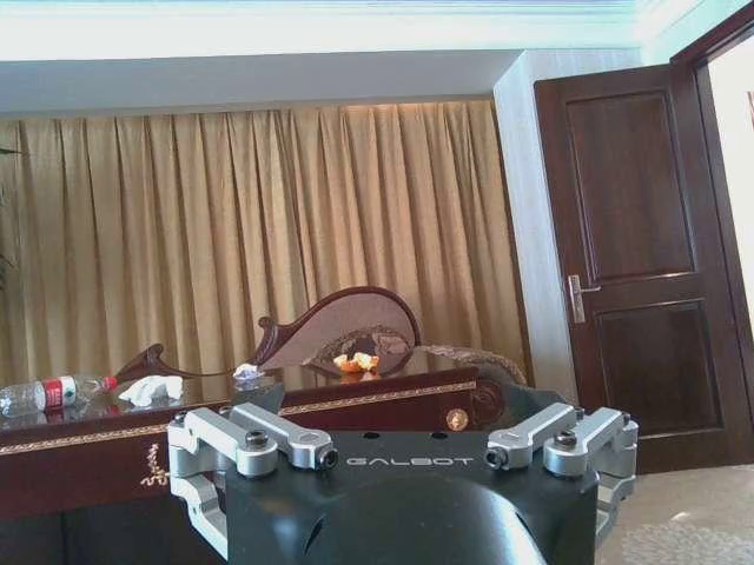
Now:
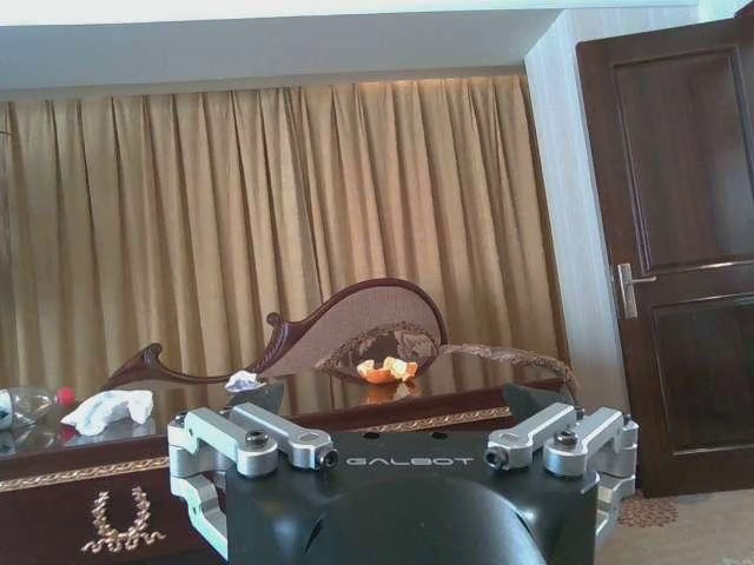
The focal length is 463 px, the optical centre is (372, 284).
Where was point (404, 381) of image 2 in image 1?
[369, 370]
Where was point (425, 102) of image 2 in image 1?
[405, 124]
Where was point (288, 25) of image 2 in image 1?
[279, 60]
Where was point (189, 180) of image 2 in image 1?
[186, 194]
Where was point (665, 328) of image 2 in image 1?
[608, 332]
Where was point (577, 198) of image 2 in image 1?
[536, 216]
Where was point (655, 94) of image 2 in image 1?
[601, 127]
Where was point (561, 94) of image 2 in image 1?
[523, 123]
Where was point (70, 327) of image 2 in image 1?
[74, 329]
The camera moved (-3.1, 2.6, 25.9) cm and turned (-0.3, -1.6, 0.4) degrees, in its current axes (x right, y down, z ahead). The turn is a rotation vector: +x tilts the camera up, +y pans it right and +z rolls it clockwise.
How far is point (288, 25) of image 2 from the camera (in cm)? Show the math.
Same point in image 1: (279, 60)
Lens distortion: small
Corrected for the turn = (279, 60) rotated by (0.3, 1.6, -0.4) degrees = (291, 59)
Disparity in y = 59 - 25 = 34 px
Pixels from centre = 59 - 284 = -225 px
Depth = (focal length · move down - pixels from centre · move ahead) / disparity = (463 · 2.6 - (-225) · 25.9) / 34 = (1203.8 - (-5827.5)) / 34 = 7031.3 / 34 = 206.8 cm
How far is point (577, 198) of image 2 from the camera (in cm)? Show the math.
Same point in image 1: (536, 216)
Lens distortion: small
Corrected for the turn = (536, 216) rotated by (0.3, 1.6, -0.4) degrees = (550, 212)
Disparity in x = 550 - 577 = -27 px
Pixels from centre = 550 - 372 = 178 px
Depth = (focal length · move right - pixels from centre · move ahead) / disparity = (463 · (-3.1) - 178 · 25.9) / (-27) = (-1435.3 - 4610.2) / (-27) = -6045.5 / (-27) = 223.9 cm
